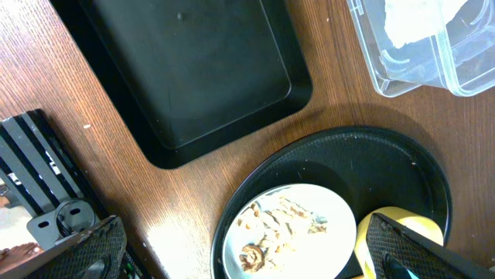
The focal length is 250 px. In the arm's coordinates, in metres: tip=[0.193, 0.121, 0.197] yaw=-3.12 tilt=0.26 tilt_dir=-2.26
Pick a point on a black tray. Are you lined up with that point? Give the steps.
Black tray: at (196, 60)
Spot straight below the gripper: (216, 123)
Gap right in the picture ~ -0.019 m
Gap up in the picture ~ 0.070 m
Picture right, in the arm's axes = (cos(yaw), sin(yaw)) = (cos(-3.12), sin(-3.12)) = (-1.000, -0.022)
Picture up, in the arm's axes = (-sin(yaw), cos(yaw)) = (0.022, -1.000)
Move = gap right * picture right + gap up * picture up = -0.019 * (-1.000, -0.022) + 0.070 * (0.022, -1.000) = (0.021, -0.070) m
Target = tip + move = (0.193, 0.121) + (0.021, -0.070) = (0.214, 0.051) m
Length of the move = sqrt(0.021**2 + (-0.070)**2) = 0.073 m
Lined up (within 0.02 m)? 0.073 >= 0.02, so no
